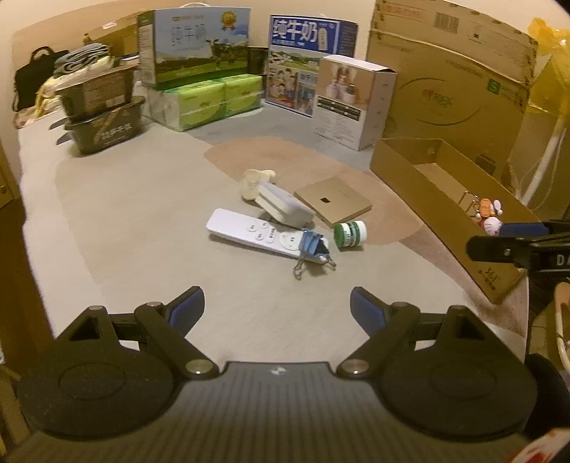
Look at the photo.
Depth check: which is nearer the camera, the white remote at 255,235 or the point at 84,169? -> The white remote at 255,235.
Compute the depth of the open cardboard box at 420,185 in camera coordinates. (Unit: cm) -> About 36.7 cm.
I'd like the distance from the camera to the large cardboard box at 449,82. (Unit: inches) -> About 16.6 in.
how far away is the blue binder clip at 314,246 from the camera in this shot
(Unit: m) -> About 0.273 m.
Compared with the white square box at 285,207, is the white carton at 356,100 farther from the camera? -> Yes.
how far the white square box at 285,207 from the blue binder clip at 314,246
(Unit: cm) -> About 5.8 cm.
